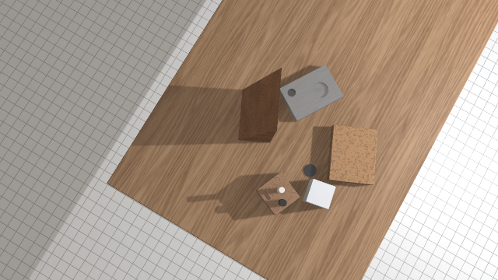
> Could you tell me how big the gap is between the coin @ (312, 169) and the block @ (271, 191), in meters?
0.041
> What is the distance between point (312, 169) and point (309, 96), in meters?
0.149
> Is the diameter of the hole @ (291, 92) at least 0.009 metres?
yes
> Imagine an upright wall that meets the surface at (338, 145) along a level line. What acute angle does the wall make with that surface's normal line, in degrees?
0
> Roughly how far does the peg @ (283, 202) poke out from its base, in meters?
0.020
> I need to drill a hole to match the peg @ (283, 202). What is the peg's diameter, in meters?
0.014
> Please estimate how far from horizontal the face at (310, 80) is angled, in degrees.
0
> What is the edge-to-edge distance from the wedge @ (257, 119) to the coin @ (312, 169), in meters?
0.087
